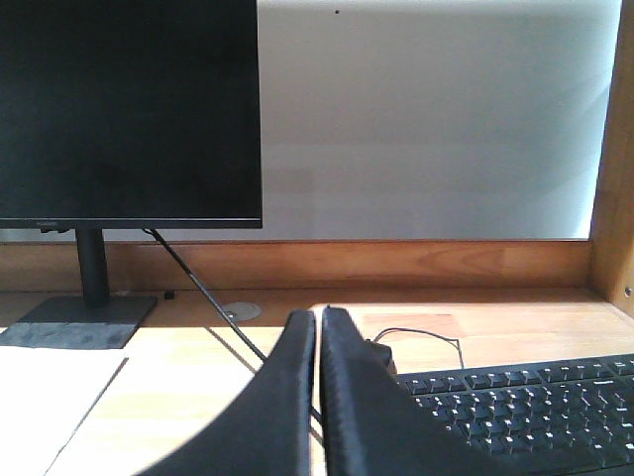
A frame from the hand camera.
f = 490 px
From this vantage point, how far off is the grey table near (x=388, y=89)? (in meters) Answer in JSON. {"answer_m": null}
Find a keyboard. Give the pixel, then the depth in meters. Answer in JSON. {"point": [515, 402], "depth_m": 0.468}
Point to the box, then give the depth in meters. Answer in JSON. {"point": null, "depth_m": null}
